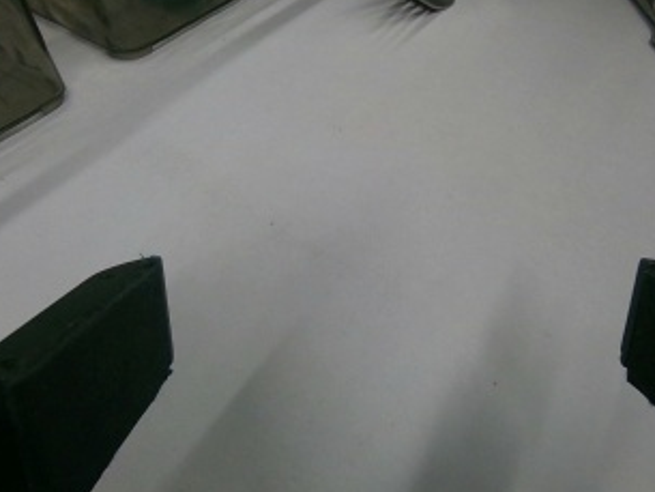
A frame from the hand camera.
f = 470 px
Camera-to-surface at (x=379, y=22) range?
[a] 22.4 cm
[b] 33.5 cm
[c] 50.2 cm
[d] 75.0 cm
a
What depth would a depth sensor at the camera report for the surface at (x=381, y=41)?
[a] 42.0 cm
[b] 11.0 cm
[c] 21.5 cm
c
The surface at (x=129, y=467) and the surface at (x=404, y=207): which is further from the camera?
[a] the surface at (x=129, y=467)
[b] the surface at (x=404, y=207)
b
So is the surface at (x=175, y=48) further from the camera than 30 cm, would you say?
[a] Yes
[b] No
b
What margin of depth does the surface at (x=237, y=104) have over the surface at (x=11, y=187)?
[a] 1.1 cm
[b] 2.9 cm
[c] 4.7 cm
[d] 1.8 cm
b
